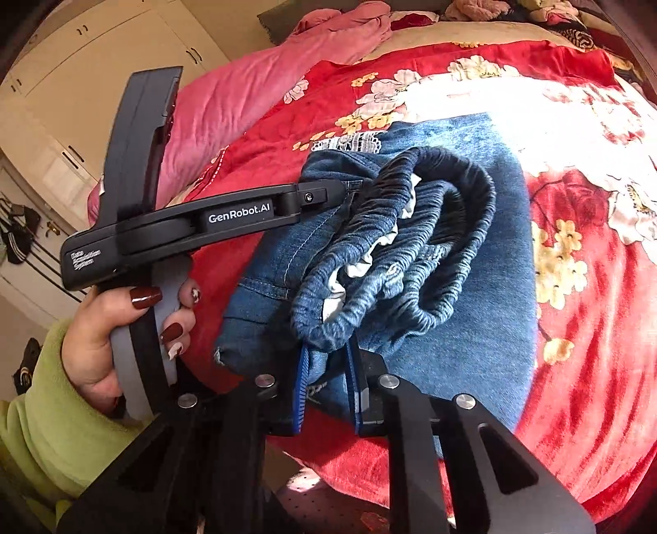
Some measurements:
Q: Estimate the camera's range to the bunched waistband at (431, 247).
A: 115 millimetres
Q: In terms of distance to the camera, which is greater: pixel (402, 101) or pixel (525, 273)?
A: pixel (402, 101)
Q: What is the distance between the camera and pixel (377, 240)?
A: 107 millimetres
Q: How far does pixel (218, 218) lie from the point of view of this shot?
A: 94 millimetres
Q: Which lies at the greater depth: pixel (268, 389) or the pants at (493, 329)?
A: the pants at (493, 329)
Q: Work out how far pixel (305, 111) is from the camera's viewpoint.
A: 351 millimetres
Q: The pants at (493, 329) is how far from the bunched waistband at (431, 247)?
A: 52 millimetres
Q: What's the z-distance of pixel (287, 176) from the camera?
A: 278 millimetres
